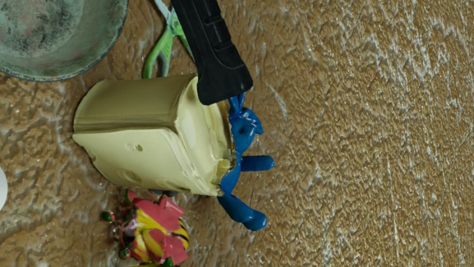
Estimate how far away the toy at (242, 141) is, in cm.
84.2
